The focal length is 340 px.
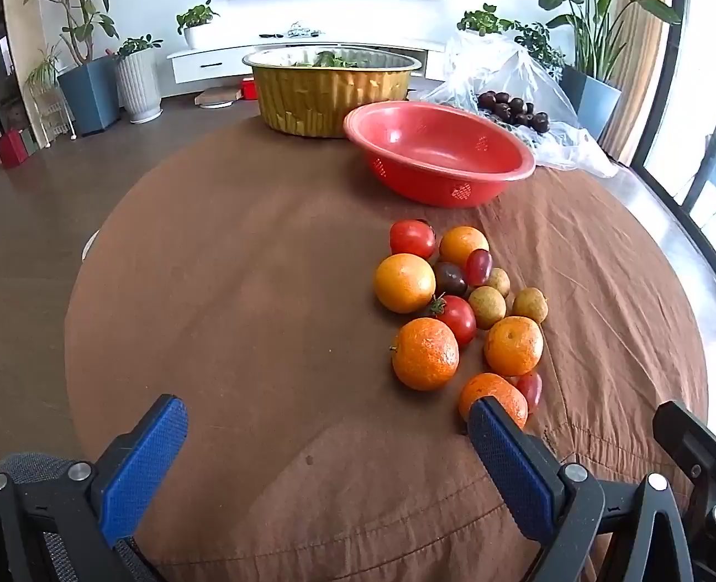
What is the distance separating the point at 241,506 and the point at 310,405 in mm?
67

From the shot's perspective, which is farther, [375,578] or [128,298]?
[128,298]

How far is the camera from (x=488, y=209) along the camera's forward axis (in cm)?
32.5

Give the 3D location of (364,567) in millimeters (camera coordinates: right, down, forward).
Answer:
(7, 128, 121)

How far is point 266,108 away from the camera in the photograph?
0.397 meters

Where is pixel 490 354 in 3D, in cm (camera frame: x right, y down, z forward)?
(8.1, 3.7, 19.3)

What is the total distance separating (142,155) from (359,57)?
1.475 m

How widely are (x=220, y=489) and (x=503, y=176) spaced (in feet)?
0.961

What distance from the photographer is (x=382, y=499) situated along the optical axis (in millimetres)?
146

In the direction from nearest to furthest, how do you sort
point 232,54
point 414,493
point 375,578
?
point 375,578 → point 414,493 → point 232,54

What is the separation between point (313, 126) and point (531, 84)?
370 mm

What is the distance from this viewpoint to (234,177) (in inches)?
13.08

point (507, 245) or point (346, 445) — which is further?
point (507, 245)

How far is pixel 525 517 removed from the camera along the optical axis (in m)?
0.065

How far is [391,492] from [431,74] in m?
2.079

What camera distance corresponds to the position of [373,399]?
0.602 feet

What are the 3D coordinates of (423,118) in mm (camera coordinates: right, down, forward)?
(84, -212, 378)

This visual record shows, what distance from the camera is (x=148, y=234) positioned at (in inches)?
10.46

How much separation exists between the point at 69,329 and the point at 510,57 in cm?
63.7

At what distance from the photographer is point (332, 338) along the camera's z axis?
8.21 inches

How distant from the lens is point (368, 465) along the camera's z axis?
158 millimetres

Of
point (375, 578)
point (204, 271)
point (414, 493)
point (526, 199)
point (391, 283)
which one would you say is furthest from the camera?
point (526, 199)

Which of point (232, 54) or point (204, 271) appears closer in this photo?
point (204, 271)
